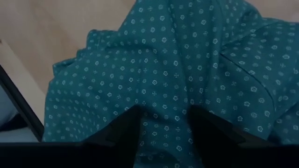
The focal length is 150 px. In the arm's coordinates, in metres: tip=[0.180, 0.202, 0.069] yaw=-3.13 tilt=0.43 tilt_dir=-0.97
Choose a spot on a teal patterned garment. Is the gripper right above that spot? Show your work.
Teal patterned garment: at (177, 61)
Spot straight below the gripper: (165, 110)
Gap right in the picture ≈ 0.008 m
Gap up in the picture ≈ 0.037 m
Picture right, in the arm's axes = (cos(yaw), sin(yaw)) = (cos(-3.13), sin(-3.13)) = (-1.000, -0.012)
Picture up, in the arm's axes = (-sin(yaw), cos(yaw)) = (0.012, -1.000)
Move = gap right * picture right + gap up * picture up = 0.008 * (-1.000, -0.012) + 0.037 * (0.012, -1.000) = (-0.008, -0.037) m
New position = tip + move = (0.180, 0.202) + (-0.008, -0.037) = (0.172, 0.165) m
Distance to move = sqrt((-0.008)^2 + (-0.037)^2) = 0.038 m
Lined up (within 0.02 m)? 0.038 >= 0.02, so no
